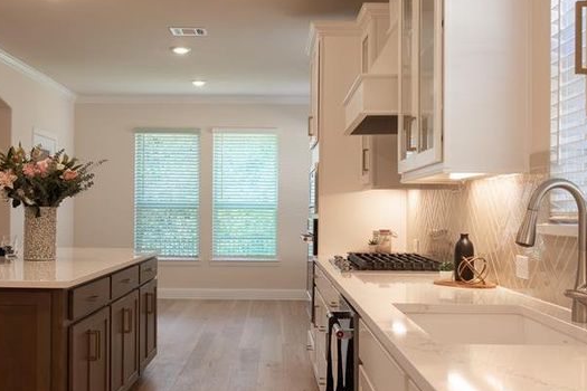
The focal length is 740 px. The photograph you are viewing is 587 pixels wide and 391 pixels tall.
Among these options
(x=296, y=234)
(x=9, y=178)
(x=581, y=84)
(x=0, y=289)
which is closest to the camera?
(x=581, y=84)

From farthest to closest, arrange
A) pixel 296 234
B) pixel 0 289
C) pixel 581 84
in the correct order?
pixel 296 234 → pixel 0 289 → pixel 581 84

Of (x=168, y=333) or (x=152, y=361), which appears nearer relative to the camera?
(x=152, y=361)

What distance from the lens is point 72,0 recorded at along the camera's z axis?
198 inches

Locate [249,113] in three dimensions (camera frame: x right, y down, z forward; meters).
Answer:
(-0.54, -1.02, 9.14)

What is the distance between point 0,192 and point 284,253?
541 cm

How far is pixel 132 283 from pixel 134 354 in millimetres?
479

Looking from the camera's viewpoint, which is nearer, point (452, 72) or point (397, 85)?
point (452, 72)

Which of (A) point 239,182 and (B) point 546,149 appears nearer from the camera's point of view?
(B) point 546,149

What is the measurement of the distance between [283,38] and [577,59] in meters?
4.81

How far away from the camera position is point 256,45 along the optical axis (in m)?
6.34

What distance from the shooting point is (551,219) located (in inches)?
92.2

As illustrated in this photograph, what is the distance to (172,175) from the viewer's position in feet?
30.0

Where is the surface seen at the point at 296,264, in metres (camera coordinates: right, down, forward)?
(0.04, 0.85, 9.14)

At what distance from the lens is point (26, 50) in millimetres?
6549

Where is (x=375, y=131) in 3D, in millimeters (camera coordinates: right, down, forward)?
(424, -335, 3887)

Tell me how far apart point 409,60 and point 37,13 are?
3.44m

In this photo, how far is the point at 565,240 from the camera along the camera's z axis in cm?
219

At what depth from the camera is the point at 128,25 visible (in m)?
5.69

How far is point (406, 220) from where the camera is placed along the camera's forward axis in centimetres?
479

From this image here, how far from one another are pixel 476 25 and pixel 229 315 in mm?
5856

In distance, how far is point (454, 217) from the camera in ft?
11.8

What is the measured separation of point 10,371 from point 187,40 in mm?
3792
